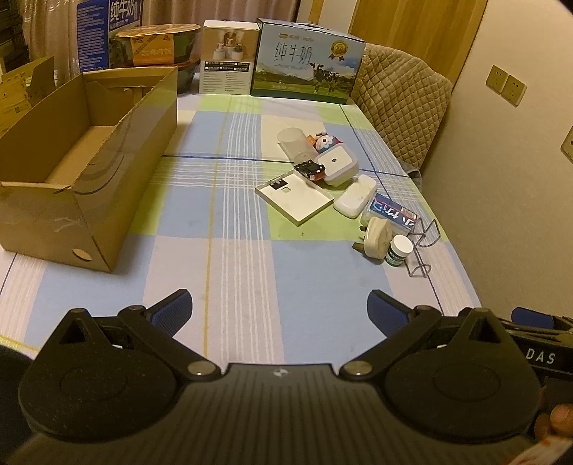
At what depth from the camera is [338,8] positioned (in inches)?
26.91

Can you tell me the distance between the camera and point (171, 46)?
45.4 centimetres

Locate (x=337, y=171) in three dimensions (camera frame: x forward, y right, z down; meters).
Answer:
(0.410, 0.091, -0.087)

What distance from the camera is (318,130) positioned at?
1.825 feet

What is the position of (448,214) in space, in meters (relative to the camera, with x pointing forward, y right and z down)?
(0.906, 0.662, -0.046)

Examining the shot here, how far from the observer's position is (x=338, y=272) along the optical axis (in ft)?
1.05

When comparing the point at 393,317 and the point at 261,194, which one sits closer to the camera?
the point at 393,317

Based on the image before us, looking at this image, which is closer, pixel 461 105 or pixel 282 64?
pixel 282 64

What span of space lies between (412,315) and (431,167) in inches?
43.51

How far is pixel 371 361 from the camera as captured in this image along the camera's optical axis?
2.44 inches

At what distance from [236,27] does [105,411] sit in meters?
0.67

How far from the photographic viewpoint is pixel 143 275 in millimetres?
268

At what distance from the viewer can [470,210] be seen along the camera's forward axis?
79.3 cm

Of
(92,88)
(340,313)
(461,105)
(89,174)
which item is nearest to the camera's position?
(89,174)

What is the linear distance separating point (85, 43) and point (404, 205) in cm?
78.1

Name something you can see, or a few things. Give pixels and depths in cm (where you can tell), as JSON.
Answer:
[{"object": "open cardboard box", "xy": [86, 157]}, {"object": "white soap-shaped case", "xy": [355, 197], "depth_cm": 40.2}, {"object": "flat white tray", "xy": [294, 197], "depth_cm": 39.8}, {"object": "white jar", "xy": [398, 251], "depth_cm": 32.3}, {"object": "cream plug", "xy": [375, 239], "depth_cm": 31.5}, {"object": "clear cup", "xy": [294, 143]}]

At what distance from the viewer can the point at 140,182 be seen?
0.33m

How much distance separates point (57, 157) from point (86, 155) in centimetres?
6.1
